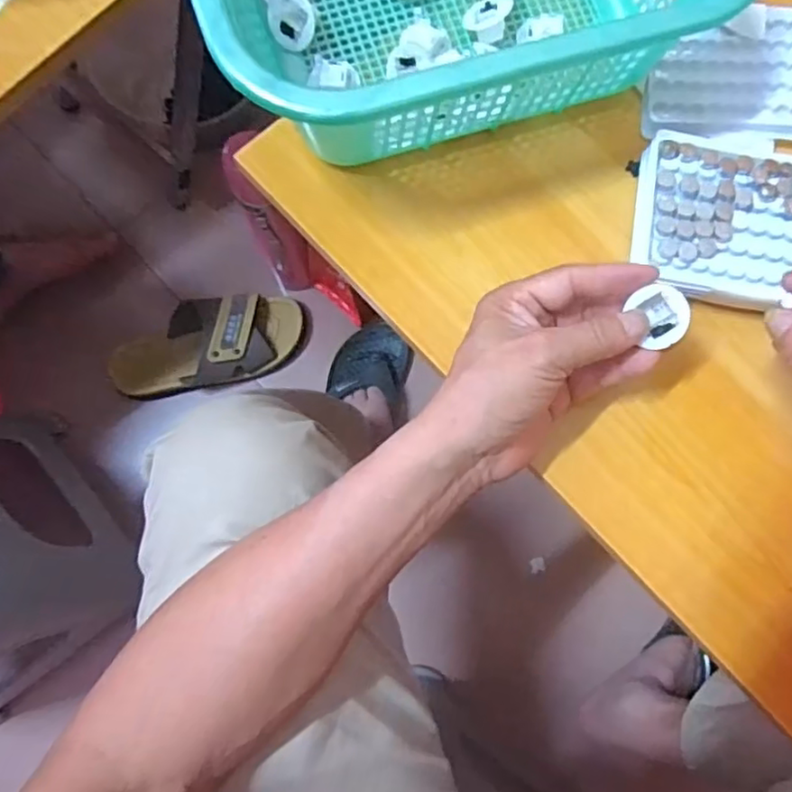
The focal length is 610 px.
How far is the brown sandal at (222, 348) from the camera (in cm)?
82.5
